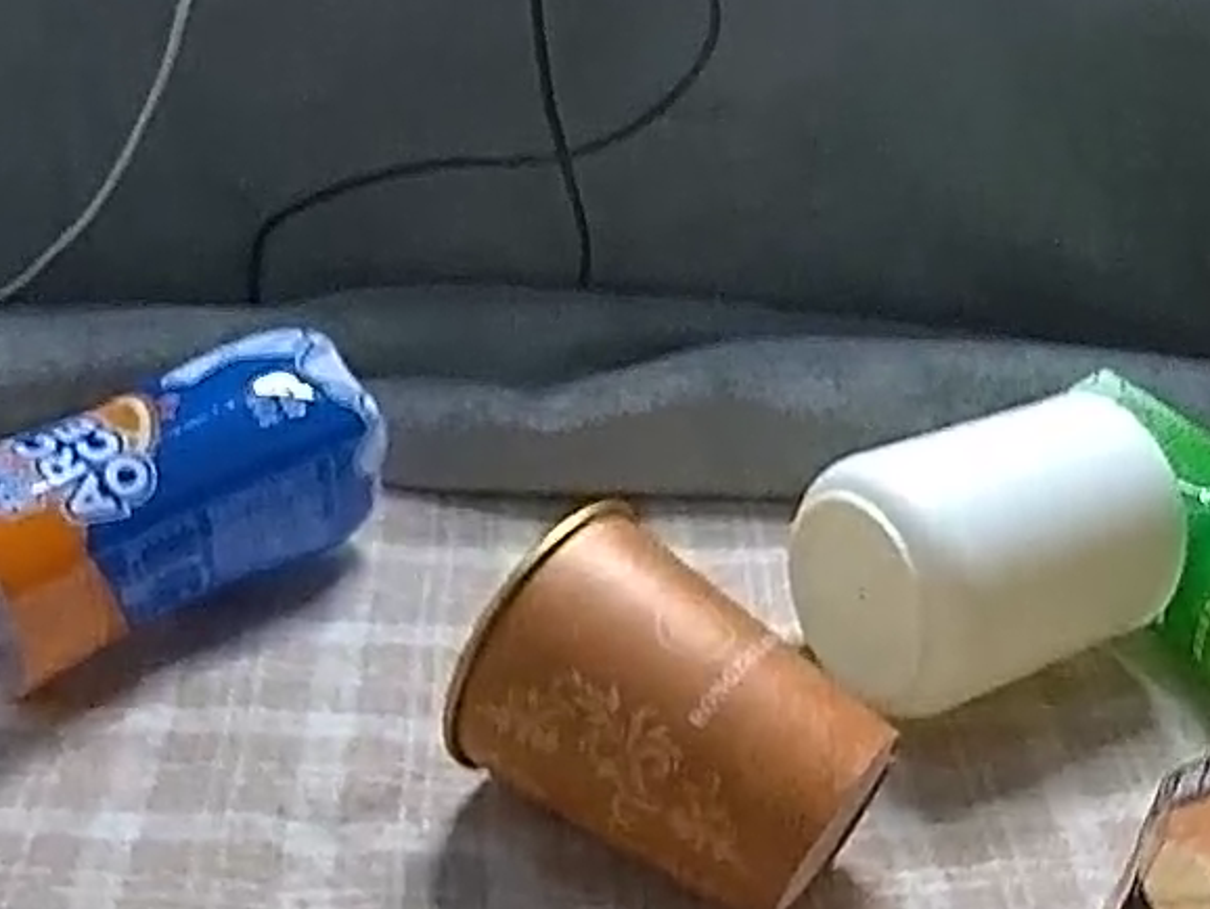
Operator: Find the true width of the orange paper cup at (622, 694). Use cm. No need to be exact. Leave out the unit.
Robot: 6
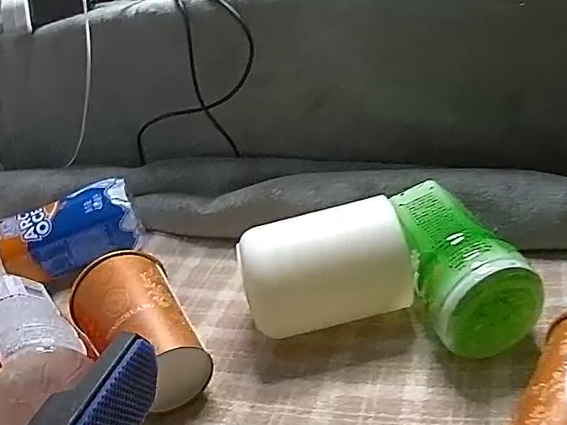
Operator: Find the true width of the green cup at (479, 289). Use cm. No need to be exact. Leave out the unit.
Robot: 6
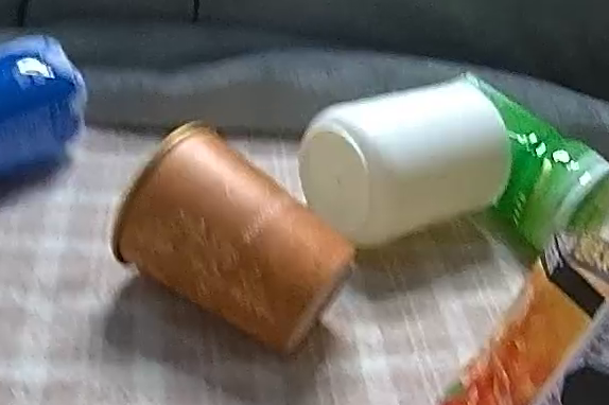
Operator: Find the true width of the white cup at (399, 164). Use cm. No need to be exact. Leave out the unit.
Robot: 7
